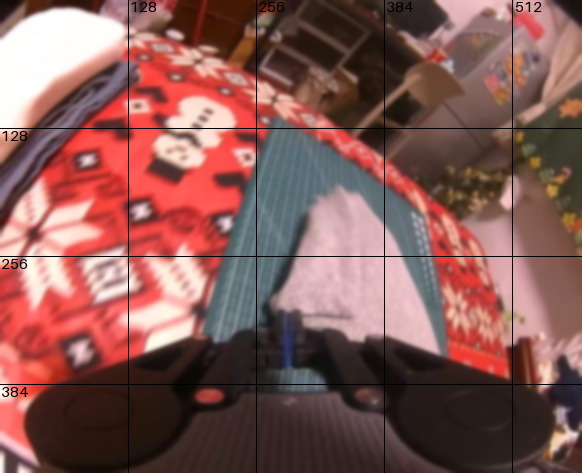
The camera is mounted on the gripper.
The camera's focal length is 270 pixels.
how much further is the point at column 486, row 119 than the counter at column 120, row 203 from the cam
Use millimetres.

990 millimeters

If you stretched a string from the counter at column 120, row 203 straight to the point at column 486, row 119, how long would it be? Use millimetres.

1813 millimeters

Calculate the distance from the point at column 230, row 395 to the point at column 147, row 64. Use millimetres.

373 millimeters

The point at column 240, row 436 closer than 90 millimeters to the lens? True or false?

True

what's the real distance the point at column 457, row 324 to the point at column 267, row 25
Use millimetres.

1608 millimeters

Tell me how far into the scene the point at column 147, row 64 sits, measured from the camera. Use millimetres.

245 millimeters

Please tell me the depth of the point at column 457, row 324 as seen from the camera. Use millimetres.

342 millimeters

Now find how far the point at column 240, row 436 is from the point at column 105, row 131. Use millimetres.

248 millimeters

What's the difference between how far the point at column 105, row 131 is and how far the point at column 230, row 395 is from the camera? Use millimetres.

118 millimeters

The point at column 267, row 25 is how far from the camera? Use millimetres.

1095 millimeters

